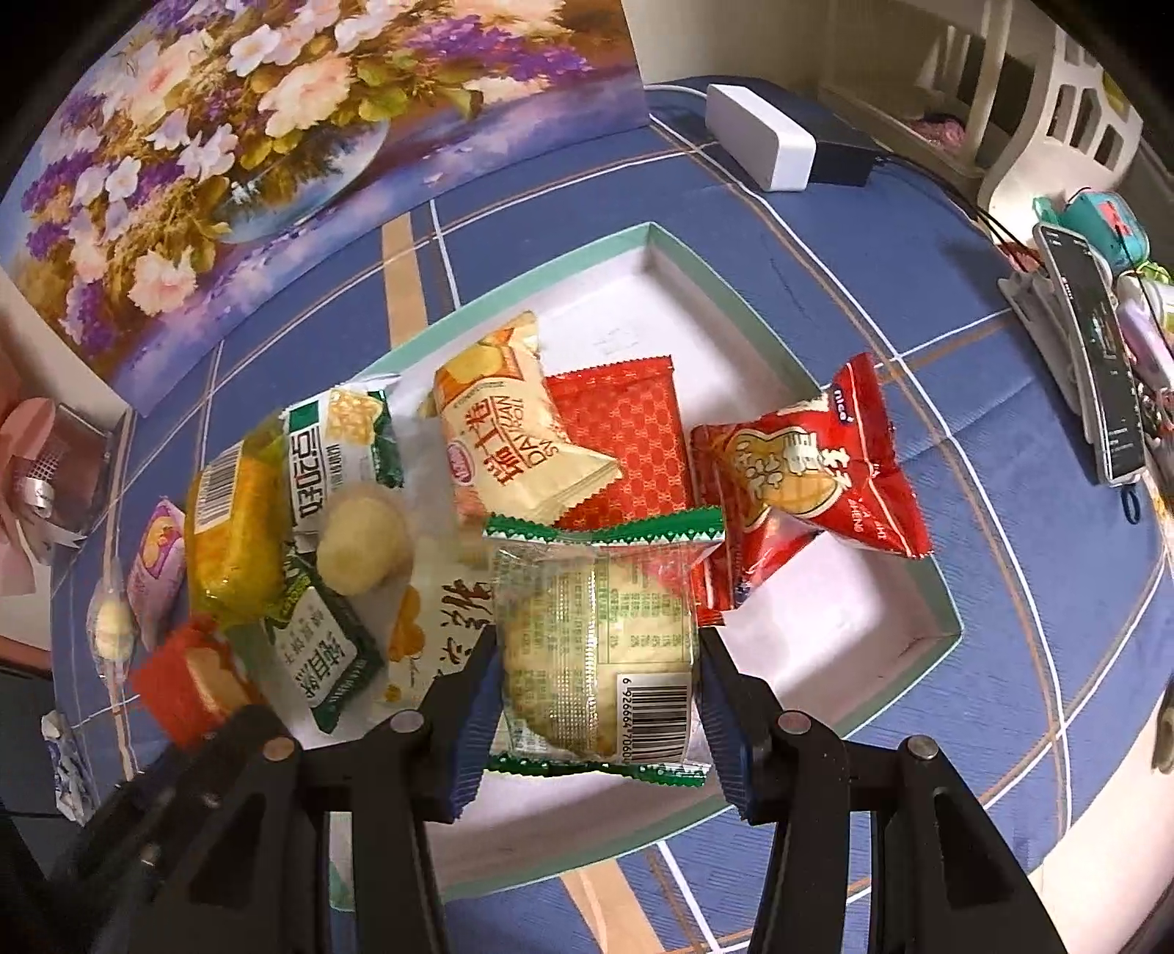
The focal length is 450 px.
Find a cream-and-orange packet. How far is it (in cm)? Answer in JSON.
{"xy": [515, 461], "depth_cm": 14.5}
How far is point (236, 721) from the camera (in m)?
0.092
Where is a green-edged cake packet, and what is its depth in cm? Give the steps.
Location: (593, 610)
Edge pixels: (502, 649), (697, 646)
Apparent span = sqrt((697 - 502)^2 + (649 - 646)^2) = 195 px
Physical span ≈ 4.9 cm
Depth = focal length * physical span / apparent span = 450 * 4.9 / 195 = 11.3 cm
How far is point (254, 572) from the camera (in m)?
0.151
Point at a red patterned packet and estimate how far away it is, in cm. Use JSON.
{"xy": [621, 412], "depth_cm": 18.4}
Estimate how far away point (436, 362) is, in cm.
21.0
